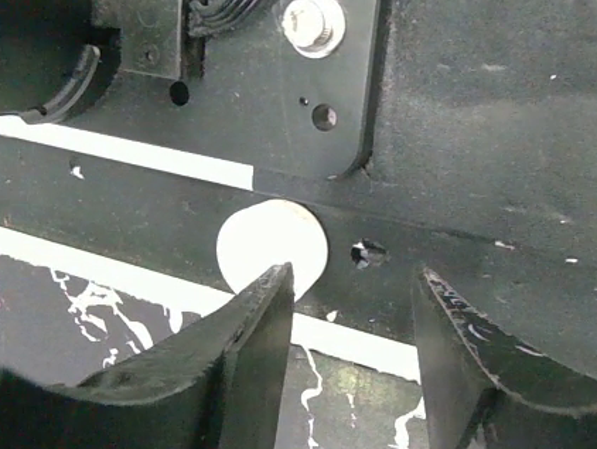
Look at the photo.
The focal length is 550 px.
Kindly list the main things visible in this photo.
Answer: Gripper fingers, round white object, white strips, black plate, bolt
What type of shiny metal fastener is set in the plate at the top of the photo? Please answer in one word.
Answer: Bolt
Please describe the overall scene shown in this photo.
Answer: The photo shows a worn, dark surface crossed by white strips, with a round white object resting between them and overlapping the lower strip. Two dark gripper fingers extend into view from the bottom, and a black plate with a metal bolt and holes is at the top. Irregular white marks are visible on the surface at the lower part of the scene.
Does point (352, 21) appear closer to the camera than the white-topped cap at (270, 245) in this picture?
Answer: Yep.
